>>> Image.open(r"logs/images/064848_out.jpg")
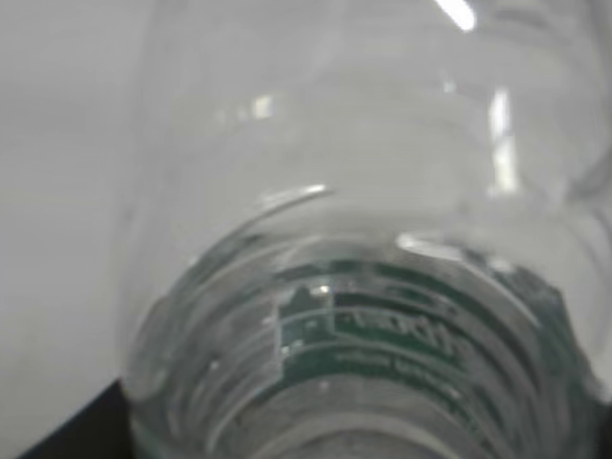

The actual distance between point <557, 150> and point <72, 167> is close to 24.4 centimeters.
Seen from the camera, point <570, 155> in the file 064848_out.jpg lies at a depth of 33.2 centimeters.
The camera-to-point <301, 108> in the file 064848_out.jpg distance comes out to 36.7 centimeters.
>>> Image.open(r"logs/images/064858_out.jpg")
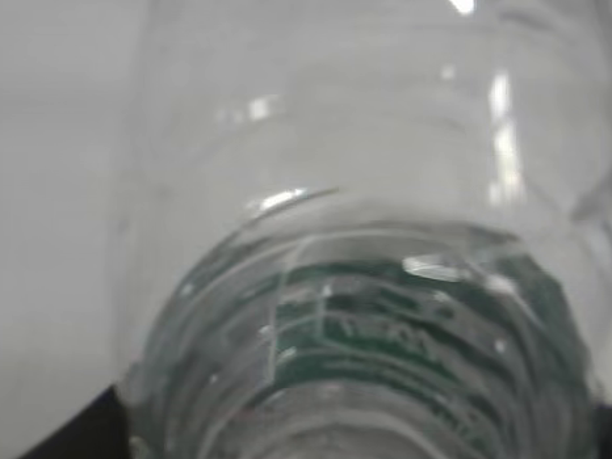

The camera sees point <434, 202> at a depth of 28.2 centimeters.
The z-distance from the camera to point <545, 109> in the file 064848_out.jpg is 37.4 centimeters.
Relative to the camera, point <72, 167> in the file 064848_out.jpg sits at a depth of 31.2 centimeters.
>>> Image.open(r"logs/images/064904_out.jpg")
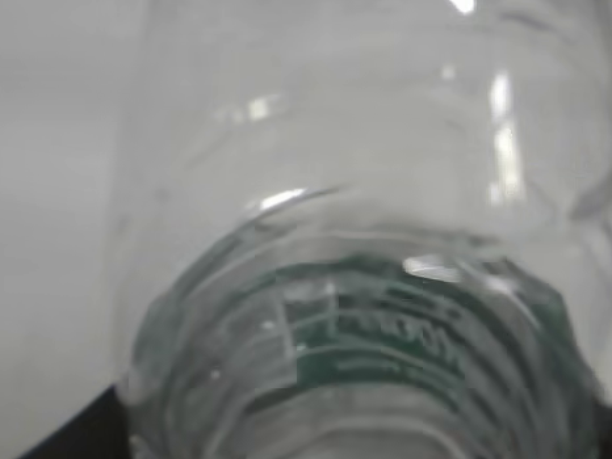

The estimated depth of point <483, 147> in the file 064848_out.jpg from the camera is 33.3 centimeters.
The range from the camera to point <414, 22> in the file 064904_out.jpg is 46.3 centimeters.
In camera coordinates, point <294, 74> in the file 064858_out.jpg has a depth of 38.9 centimeters.
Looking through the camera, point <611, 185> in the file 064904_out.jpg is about 29.6 centimeters away.
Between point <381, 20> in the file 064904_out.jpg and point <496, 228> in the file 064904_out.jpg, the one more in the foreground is point <496, 228> in the file 064904_out.jpg.
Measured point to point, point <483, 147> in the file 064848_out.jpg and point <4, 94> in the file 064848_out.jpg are 26.8 centimeters apart.
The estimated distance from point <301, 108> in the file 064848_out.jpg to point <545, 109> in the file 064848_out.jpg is 14.5 centimeters.
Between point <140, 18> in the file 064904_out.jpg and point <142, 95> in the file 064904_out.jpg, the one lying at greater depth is point <140, 18> in the file 064904_out.jpg.
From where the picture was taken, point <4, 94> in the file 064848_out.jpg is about 37.2 centimeters away.
